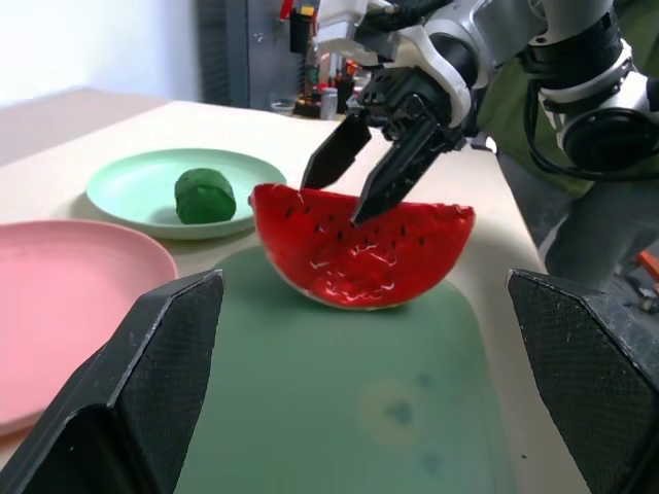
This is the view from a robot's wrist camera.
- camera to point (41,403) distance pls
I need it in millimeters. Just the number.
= 206
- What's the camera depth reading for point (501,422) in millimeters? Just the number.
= 225
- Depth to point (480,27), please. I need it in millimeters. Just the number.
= 252
